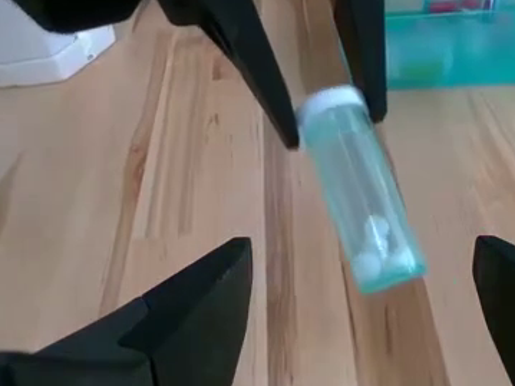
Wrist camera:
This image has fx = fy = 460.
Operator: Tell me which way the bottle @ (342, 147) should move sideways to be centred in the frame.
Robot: Left.
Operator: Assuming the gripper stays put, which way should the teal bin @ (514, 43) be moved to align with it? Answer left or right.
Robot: Left.
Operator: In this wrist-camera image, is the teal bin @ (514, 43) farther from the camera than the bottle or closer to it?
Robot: Farther.
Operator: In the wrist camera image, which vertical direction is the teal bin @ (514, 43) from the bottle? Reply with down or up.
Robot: Up.
